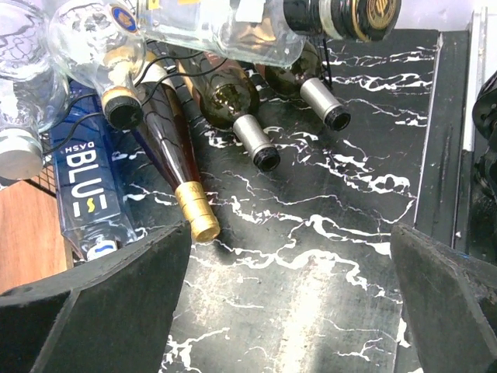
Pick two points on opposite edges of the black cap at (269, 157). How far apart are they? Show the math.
Real size: about 2.6 cm
Edge pixels: (257, 166), (278, 152)
Apparent size = sqrt((278 - 257)^2 + (166 - 152)^2) = 25 px
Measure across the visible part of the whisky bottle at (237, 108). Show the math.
Real size: about 6.7 cm
Edge pixels: (210, 123), (259, 97)
Apparent size = sqrt((259 - 210)^2 + (123 - 97)^2) = 55 px
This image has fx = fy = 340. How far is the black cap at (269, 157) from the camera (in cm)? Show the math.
Depth = focal length * real size / apparent size = 340 * 2.6 / 25 = 35.4 cm
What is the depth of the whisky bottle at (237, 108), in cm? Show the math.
Depth = focal length * real size / apparent size = 340 * 6.7 / 55 = 41.4 cm
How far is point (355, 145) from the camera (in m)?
0.412
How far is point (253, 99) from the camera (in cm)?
40.6
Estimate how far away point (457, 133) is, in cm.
41.0
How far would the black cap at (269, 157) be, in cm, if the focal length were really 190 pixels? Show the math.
Depth = focal length * real size / apparent size = 190 * 2.6 / 25 = 19.8 cm
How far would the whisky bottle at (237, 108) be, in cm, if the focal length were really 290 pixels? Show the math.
Depth = focal length * real size / apparent size = 290 * 6.7 / 55 = 35.3 cm
